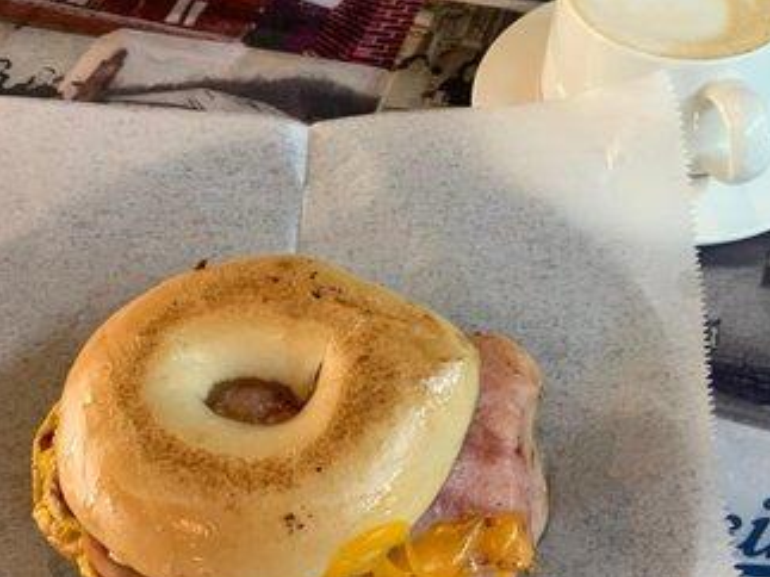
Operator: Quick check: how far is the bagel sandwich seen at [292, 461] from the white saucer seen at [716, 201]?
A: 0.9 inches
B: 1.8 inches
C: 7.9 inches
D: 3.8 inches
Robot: C
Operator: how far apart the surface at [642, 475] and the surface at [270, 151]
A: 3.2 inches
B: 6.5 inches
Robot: B
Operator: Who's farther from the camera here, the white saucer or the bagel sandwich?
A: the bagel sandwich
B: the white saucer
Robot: B
